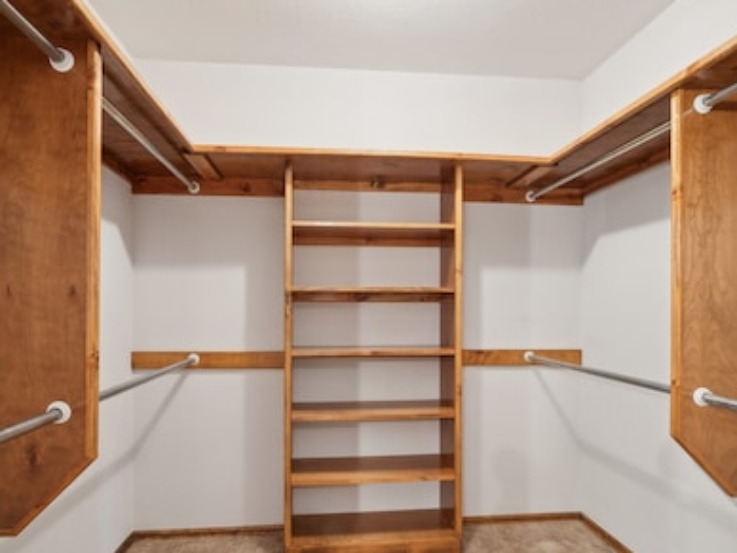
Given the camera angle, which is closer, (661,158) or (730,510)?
(730,510)

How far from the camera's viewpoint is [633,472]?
7.54ft

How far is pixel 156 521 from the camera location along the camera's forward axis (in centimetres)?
247

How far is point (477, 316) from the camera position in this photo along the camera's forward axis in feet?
9.09

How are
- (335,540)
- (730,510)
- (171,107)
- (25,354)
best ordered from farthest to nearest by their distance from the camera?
(171,107), (335,540), (730,510), (25,354)

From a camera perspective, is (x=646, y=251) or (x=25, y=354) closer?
(x=25, y=354)

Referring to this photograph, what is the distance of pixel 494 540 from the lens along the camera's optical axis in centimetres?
245

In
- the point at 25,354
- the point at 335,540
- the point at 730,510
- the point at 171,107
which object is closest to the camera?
the point at 25,354

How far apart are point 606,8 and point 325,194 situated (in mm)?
1652

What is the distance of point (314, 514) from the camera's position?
2527 millimetres

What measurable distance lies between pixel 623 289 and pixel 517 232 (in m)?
0.69

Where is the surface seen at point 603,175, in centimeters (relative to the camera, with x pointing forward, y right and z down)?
(259, 133, -56)

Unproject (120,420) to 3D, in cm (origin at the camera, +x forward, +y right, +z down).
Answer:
(230, -133, 78)

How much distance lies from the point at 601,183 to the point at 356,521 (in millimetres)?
2419

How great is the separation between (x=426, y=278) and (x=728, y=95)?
1.57 meters

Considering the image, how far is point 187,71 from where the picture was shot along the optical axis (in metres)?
2.64

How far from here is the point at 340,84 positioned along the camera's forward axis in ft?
8.96

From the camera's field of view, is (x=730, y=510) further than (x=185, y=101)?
No

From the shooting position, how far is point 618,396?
2444mm

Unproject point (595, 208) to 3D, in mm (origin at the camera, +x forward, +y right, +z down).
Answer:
(2739, 1372, -396)

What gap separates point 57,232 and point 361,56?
1959mm

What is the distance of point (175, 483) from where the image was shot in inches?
98.2

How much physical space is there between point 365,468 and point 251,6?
7.81ft
